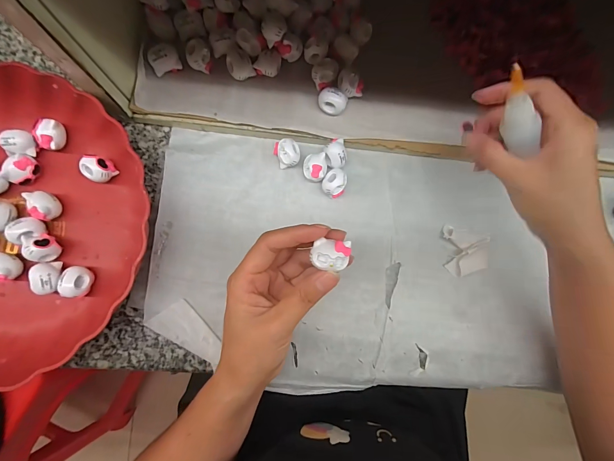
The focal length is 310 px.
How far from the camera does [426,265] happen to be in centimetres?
29.2

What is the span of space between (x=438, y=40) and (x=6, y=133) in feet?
1.323

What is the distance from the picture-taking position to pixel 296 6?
269 mm

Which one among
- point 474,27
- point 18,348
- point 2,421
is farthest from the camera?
point 2,421

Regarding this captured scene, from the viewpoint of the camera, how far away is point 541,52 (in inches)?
11.40

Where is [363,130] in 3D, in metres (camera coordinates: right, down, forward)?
(0.053, -0.094, 0.290)

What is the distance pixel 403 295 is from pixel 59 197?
322mm

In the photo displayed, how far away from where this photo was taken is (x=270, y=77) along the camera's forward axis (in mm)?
287

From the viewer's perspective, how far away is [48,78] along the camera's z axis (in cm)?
24.4

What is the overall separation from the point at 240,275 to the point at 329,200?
0.414 ft

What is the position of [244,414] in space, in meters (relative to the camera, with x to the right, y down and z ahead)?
(-0.048, 0.139, 0.233)

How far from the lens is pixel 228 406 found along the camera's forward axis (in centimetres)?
21.1

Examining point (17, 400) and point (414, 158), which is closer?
point (414, 158)

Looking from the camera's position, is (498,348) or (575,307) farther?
(498,348)

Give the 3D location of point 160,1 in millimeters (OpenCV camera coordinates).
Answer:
(-122, -191, 257)

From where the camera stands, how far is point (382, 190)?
0.297 meters

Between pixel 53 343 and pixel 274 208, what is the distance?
218 millimetres

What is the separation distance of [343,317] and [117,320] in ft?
0.654

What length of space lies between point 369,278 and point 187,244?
0.558 ft

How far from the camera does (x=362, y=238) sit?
292 millimetres

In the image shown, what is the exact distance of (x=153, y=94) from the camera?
0.276m

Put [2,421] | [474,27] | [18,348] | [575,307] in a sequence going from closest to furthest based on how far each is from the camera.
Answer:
[575,307], [18,348], [474,27], [2,421]
